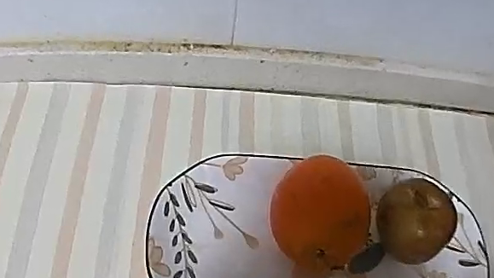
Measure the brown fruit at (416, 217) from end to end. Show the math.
Physical size ≈ 6.5 cm
Edges: (386, 254), (441, 188)
Apparent size = √((441 − 386)² + (254 − 188)²) = 86 px
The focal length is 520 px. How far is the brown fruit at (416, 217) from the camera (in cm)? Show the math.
Depth = focal length × physical size / apparent size = 520 × 6.5 / 86 = 39.3 cm
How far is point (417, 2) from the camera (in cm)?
40.6
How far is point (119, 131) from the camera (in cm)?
46.0
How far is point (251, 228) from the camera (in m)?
0.412
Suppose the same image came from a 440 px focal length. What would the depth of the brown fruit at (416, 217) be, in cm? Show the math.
Depth = focal length × physical size / apparent size = 440 × 6.5 / 86 = 33.3 cm
